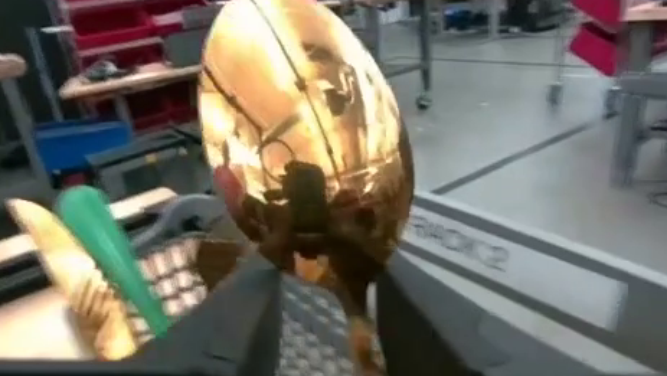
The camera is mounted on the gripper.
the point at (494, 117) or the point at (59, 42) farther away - The point at (494, 117).
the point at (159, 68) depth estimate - 2.72 m.
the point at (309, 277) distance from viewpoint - 0.09 m.
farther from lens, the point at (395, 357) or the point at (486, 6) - The point at (486, 6).
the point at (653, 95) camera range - 2.16 m.
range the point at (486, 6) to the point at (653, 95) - 4.55 m.
